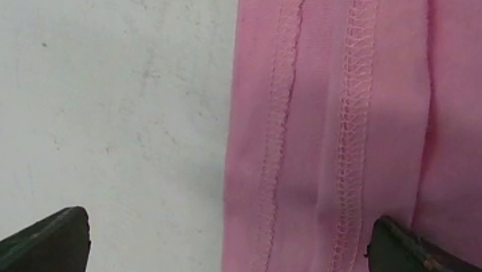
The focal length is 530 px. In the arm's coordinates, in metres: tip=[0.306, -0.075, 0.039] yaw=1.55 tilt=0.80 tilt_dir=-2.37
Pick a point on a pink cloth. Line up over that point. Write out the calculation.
Pink cloth: at (457, 60)
Going straight down, the gripper lands at: (278, 195)
Offset right in the image ≈ 0.049 m
Offset up in the image ≈ 0.048 m
Image right, in the arm's axes = (cos(yaw), sin(yaw)) = (cos(1.55), sin(1.55)) = (0.021, 1.000)
Image up, in the arm's axes = (-sin(yaw), cos(yaw)) = (-1.000, 0.021)
Move = offset right · image right + offset up · image up = 0.049 · (0.021, 1.000) + 0.048 · (-1.000, 0.021) = (-0.047, 0.050) m
Target = tip + move = (0.306, -0.075) + (-0.047, 0.050) = (0.259, -0.025) m
Length of the move = √((-0.047)² + 0.050²) = 0.069 m
Lined up before the move (within 0.02 m)? 0.069 ≥ 0.02, so no
